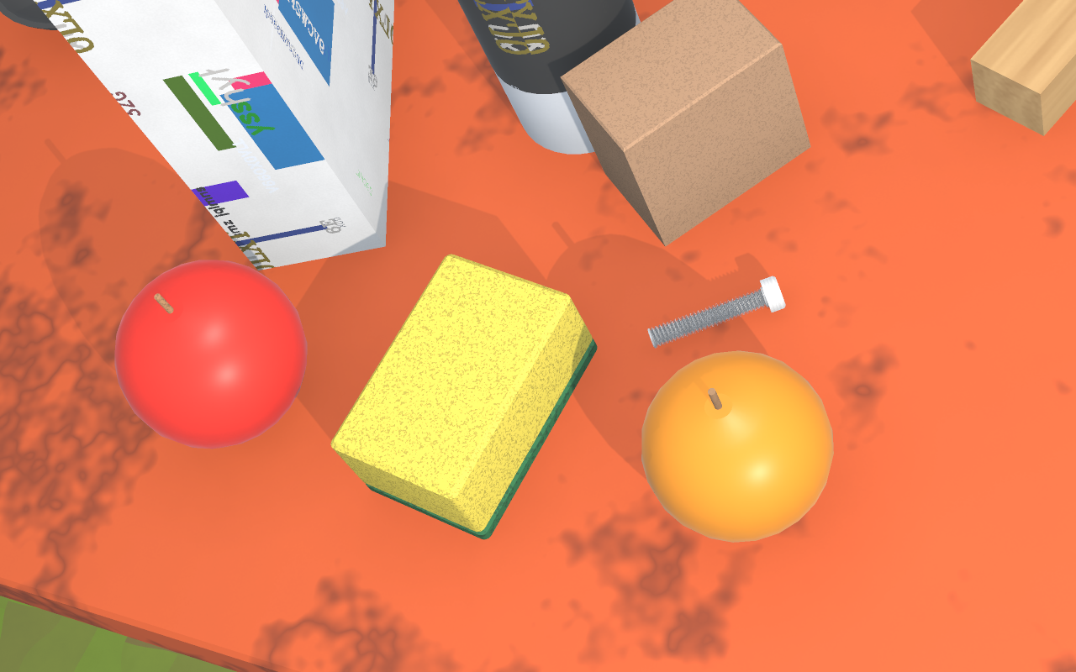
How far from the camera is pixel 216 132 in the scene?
62.0cm

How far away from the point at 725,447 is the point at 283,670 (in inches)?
7.35

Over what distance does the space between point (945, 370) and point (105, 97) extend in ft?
1.337

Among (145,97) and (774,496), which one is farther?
(145,97)

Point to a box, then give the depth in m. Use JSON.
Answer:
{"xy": [688, 111], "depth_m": 0.597}

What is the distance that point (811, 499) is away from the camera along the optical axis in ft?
1.800

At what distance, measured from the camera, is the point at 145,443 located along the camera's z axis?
674 mm

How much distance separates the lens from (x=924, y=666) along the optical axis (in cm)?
53.9

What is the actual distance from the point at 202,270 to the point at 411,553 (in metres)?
0.130

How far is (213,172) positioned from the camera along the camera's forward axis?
0.641 metres

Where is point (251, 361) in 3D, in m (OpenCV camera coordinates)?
(-0.103, 0.009, 0.615)

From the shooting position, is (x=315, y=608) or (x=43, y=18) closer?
(x=315, y=608)

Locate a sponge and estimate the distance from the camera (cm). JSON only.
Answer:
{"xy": [466, 395], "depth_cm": 59.4}

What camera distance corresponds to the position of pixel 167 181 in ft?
2.432

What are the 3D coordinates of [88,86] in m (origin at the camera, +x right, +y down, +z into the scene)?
(-0.207, -0.115, 0.786)

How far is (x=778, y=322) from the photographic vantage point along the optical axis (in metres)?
0.616

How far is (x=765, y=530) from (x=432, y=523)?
13.1cm

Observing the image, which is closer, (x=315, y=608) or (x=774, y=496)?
(x=774, y=496)

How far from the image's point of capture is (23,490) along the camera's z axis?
681 mm
